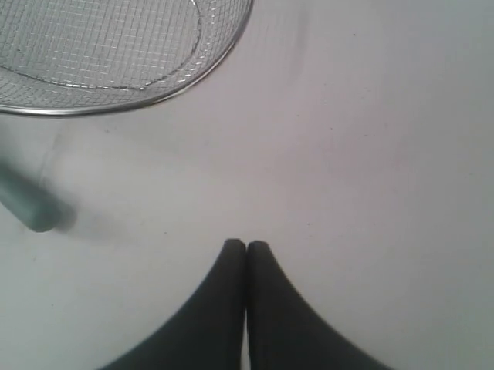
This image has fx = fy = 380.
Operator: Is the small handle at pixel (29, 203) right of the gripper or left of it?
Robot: left
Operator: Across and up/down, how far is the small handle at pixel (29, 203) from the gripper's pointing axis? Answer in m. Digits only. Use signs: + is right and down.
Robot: (-0.160, 0.055)
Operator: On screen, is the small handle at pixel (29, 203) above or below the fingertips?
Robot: above
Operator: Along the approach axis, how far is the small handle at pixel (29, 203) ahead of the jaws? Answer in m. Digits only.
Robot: 0.162
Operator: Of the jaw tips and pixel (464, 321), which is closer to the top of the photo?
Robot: the jaw tips
